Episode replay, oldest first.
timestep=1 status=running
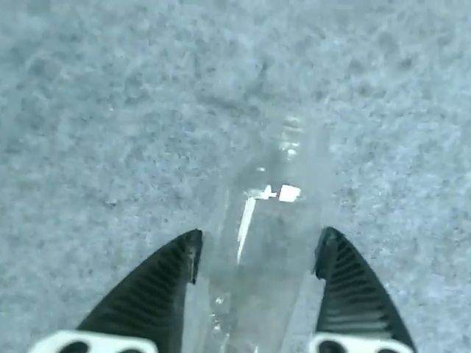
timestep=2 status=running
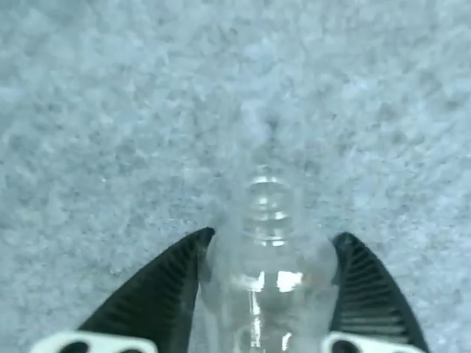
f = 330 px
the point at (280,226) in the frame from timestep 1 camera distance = 5.6 inches
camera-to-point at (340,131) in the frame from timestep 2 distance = 3.9 inches
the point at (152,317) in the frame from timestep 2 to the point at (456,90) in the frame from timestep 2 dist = 4.0 inches
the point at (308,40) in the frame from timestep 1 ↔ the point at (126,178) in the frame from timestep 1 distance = 3.4 inches
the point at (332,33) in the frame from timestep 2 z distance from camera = 3.5 inches
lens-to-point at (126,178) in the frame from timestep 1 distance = 5.3 inches
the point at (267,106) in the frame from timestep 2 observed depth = 3.8 inches
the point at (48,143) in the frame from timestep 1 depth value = 5.1 inches
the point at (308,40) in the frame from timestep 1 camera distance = 4.6 inches
